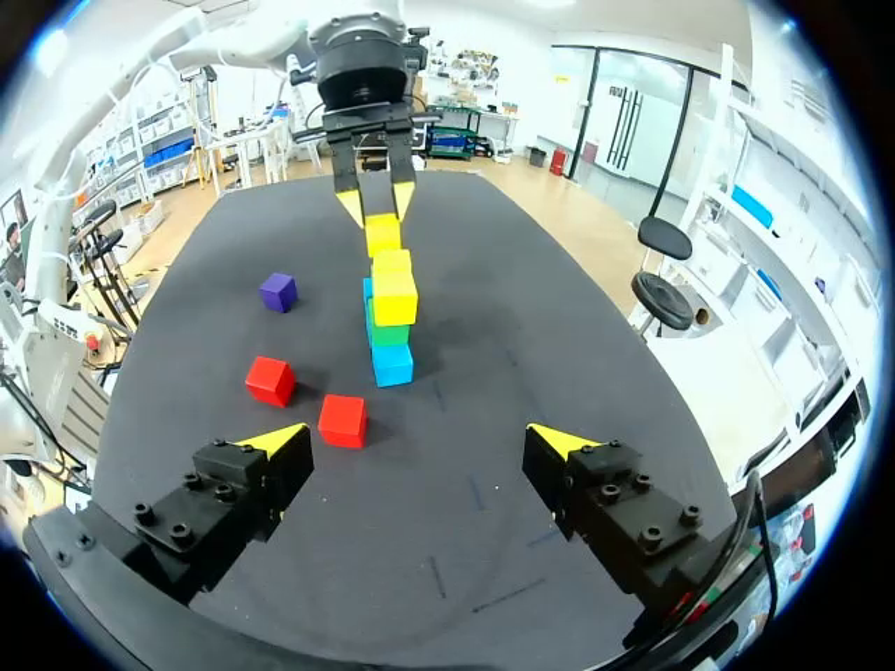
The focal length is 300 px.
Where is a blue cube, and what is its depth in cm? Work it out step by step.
Location: (393, 362)
Edge pixels: (373, 367), (413, 362)
Size in the image = √((413 - 373)² + (367 - 362)²) = 40 px
Actual size ≈ 3.3 cm
Depth = focal length × actual size / size in the image = 300 × 3.3 / 40 = 24.8 cm
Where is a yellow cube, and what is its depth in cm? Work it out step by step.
Location: (396, 297)
Edge pixels: (394, 273), (396, 325)
Size in the image = √((396 - 394)² + (325 - 273)²) = 52 px
Actual size ≈ 3.8 cm
Depth = focal length × actual size / size in the image = 300 × 3.8 / 52 = 21.9 cm
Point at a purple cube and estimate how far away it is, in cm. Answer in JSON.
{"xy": [277, 292], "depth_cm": 28.2}
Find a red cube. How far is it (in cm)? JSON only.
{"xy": [343, 415], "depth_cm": 19.8}
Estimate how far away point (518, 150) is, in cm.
399.7
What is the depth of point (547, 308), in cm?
35.0
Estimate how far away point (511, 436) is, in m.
0.23
